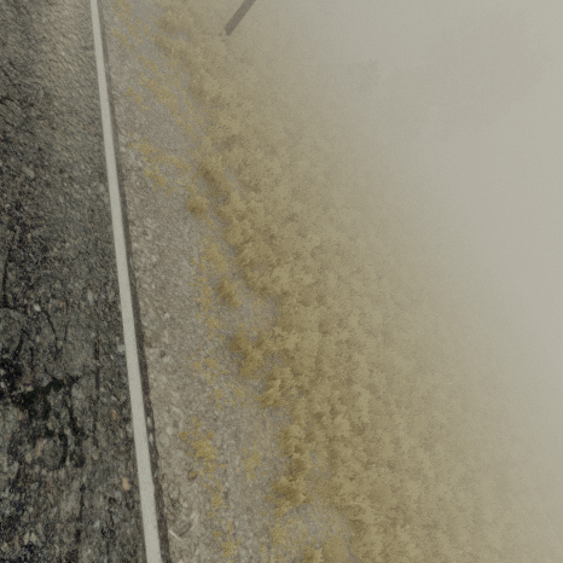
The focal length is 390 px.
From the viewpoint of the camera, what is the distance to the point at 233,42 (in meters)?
15.8

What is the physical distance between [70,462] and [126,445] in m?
0.62

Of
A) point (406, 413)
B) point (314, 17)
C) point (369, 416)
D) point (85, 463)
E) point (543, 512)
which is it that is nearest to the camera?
point (85, 463)

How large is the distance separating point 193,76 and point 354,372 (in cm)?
924

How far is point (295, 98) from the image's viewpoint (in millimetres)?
18430

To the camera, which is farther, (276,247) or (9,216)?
(276,247)

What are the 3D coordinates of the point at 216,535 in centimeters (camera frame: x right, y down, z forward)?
(-79, 310, 441)

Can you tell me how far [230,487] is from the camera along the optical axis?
4981 mm

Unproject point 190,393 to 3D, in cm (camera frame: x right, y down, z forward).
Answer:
(-130, 161, 538)

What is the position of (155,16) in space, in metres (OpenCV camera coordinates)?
(-3.63, -7.55, 11.92)

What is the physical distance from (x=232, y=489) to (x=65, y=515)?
2206mm

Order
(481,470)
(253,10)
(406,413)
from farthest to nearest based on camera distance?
(253,10), (481,470), (406,413)

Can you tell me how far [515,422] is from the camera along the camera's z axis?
16828 millimetres

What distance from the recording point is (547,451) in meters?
18.5

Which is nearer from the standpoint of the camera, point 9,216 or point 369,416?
point 9,216

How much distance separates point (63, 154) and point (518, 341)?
33.5 m

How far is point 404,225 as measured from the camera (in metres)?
21.7

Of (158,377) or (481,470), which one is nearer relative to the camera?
(158,377)

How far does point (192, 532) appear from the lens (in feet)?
14.0

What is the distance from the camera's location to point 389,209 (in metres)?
21.2

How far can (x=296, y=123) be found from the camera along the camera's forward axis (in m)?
15.1
